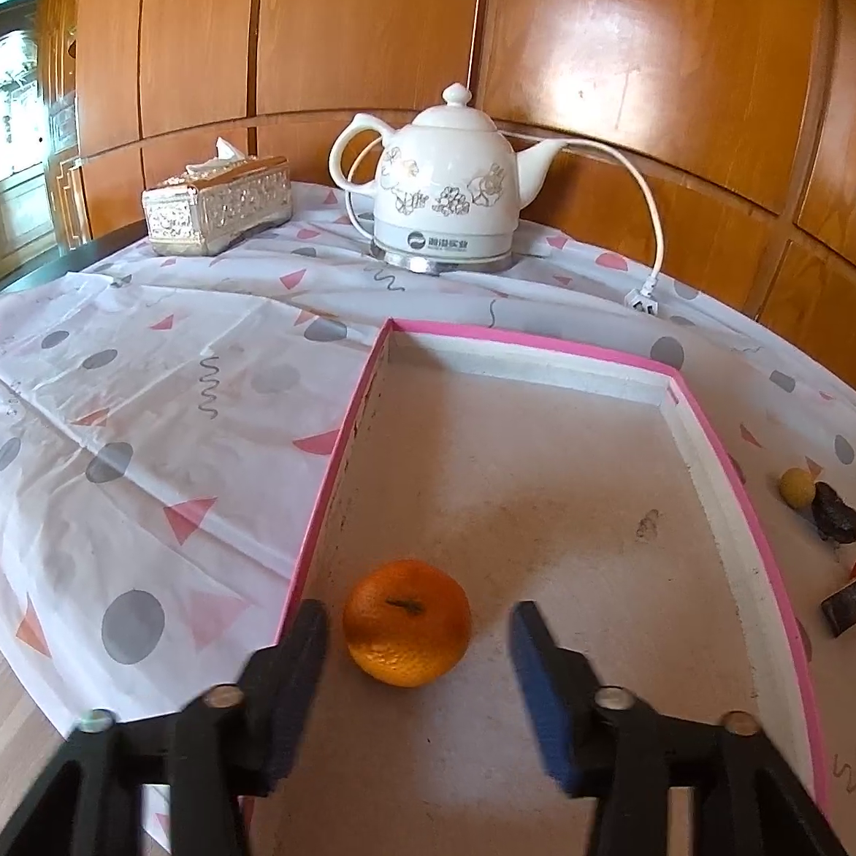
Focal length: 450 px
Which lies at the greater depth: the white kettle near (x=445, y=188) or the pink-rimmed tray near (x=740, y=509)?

The white kettle is the farther one.

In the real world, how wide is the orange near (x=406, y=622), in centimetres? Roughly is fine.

Maybe 4 centimetres.

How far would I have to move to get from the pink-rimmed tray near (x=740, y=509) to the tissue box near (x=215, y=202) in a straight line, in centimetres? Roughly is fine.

It comes to 55 centimetres.

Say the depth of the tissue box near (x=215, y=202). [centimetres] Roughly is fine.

Around 39 centimetres.

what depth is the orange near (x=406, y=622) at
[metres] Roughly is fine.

Approximately 0.12 metres.

